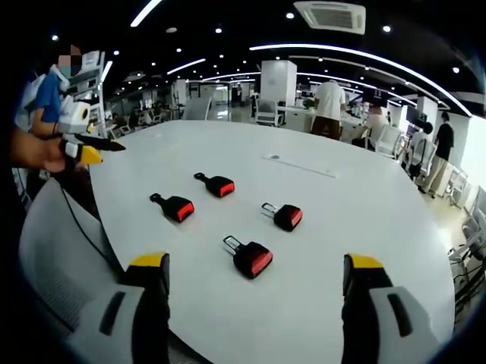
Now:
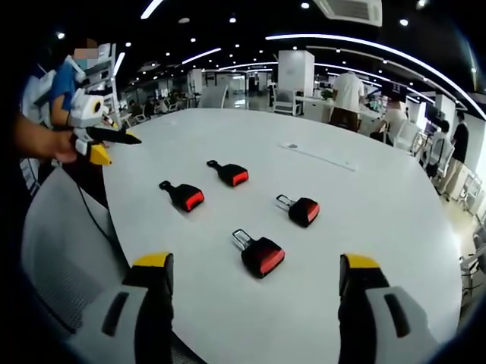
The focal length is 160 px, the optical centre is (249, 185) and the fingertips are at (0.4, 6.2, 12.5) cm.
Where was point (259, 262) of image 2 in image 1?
[250, 264]
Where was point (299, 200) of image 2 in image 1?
[283, 207]
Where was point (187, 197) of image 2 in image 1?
[178, 208]
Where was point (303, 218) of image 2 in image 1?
[287, 223]
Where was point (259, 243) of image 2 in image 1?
[248, 247]
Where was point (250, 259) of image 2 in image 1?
[241, 262]
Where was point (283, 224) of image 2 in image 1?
[269, 230]
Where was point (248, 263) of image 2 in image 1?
[240, 266]
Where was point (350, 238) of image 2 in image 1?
[335, 240]
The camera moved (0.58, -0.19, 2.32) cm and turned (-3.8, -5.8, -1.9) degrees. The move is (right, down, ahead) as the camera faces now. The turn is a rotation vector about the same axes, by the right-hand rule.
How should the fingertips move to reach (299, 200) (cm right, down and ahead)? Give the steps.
In image 1: (283, 207)
Lens distortion: small
Without the rotation = (283, 207) rotated by (3.8, 5.8, 1.9) degrees = (299, 198)
Shift in y = 198 − 200 = -2 px, too small to triangulate
Depth by eye ≈ 29.4 cm
Right of the camera ≈ 9.5 cm
Down from the camera ≈ 3.0 cm
Offset = (right, down, depth) − fingertips = (9.5, 3.0, 29.4) − (0.4, 6.2, 12.5) = (9.1, -3.2, 16.9) cm
Would closing now pinch that exact spot? no
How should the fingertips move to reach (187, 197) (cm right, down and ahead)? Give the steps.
In image 1: (178, 208)
Lens distortion: too large to triangulate
Depth by eye ≈ 29.5 cm
Right of the camera ≈ -12.2 cm
Down from the camera ≈ 2.4 cm
Offset = (right, down, depth) − fingertips = (-12.2, 2.4, 29.5) − (0.4, 6.2, 12.5) = (-12.6, -3.8, 17.0) cm
Would closing now pinch that exact spot? no
